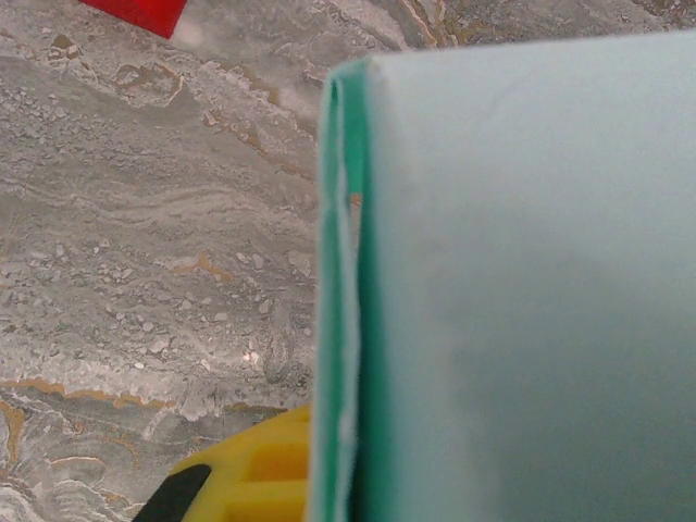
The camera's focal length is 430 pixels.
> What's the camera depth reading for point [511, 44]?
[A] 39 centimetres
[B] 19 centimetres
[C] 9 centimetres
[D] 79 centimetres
[B] 19 centimetres
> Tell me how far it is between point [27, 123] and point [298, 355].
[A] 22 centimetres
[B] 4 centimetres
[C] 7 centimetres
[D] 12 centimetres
[D] 12 centimetres
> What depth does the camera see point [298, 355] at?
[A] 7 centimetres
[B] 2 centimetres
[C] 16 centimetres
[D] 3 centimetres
[C] 16 centimetres
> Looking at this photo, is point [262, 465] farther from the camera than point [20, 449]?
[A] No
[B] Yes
[A] No
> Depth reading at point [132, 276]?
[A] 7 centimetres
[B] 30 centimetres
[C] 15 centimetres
[C] 15 centimetres
